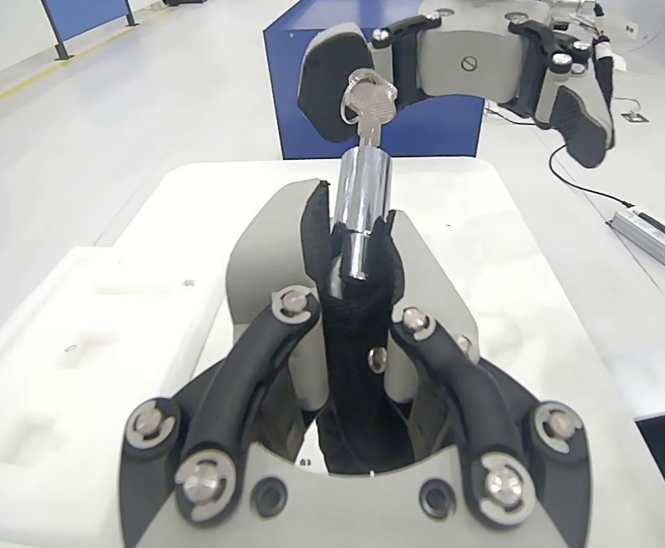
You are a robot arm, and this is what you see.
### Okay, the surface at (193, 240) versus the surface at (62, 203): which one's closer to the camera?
the surface at (193, 240)

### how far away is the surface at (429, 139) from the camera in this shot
73 centimeters

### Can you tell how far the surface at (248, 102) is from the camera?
256 centimeters

